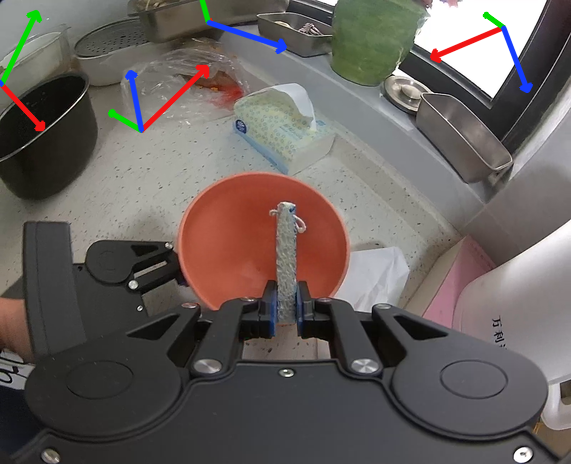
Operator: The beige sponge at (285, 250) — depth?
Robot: ~13.0 cm
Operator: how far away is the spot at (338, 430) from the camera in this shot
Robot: ~3.8 cm
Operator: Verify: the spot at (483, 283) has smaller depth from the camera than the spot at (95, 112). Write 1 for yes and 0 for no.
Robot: 1
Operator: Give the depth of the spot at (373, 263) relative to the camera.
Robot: ~26.6 cm
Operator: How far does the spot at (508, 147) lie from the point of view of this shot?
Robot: ~26.8 cm
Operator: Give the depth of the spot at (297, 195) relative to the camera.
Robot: ~24.3 cm
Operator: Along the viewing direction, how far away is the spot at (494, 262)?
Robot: ~27.0 cm
